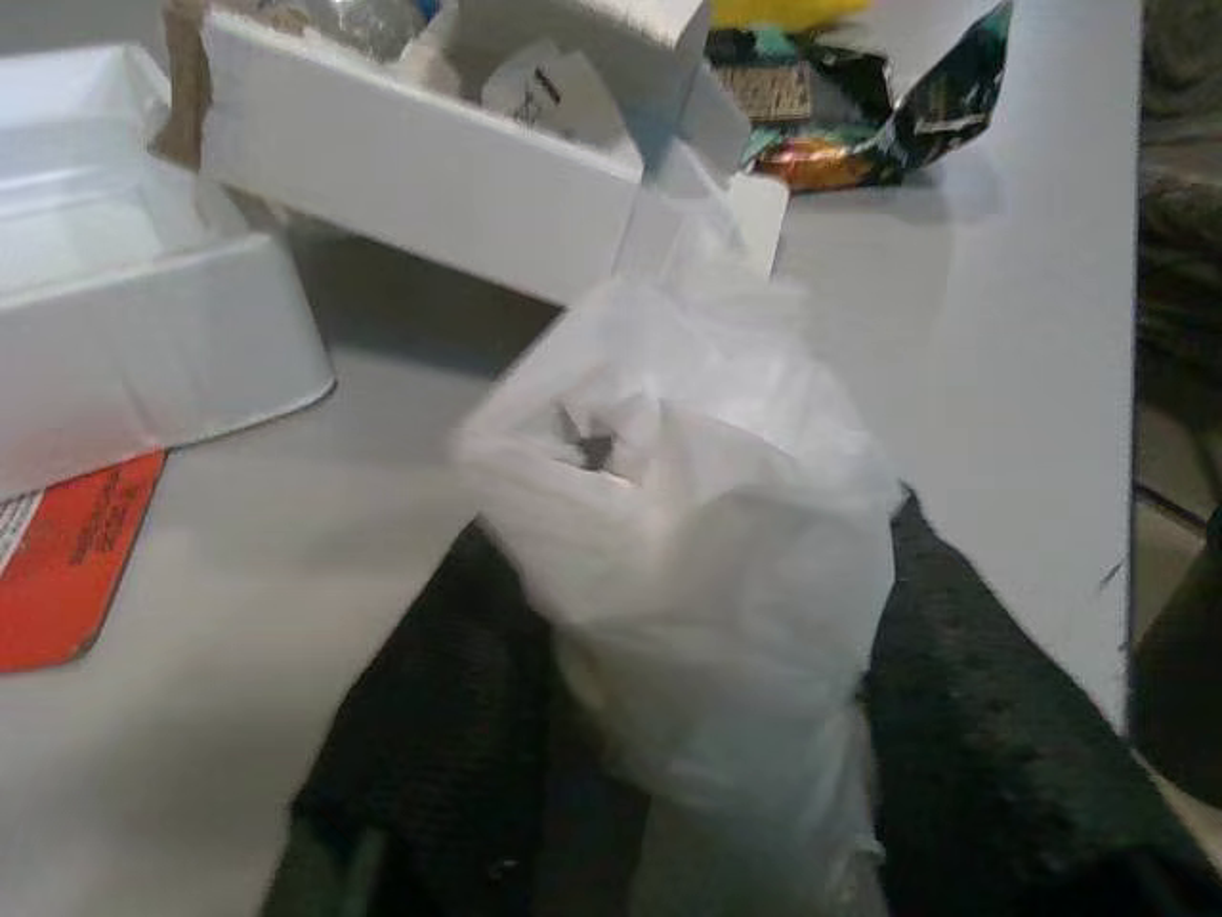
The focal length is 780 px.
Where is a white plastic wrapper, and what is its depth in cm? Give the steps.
Position in the image: (684, 486)
Opposite edges: (562, 665), (888, 539)
Span in the image = √((888 − 562)² + (665 − 539)²) = 350 px
Physical span ≈ 3.0 cm
Depth = focal length × physical span / span in the image = 780 × 3.0 / 350 = 6.7 cm
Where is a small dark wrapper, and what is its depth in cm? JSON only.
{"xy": [833, 134], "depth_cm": 19.5}
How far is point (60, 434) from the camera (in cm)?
11.8
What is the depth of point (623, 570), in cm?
6.5
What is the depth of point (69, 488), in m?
0.13
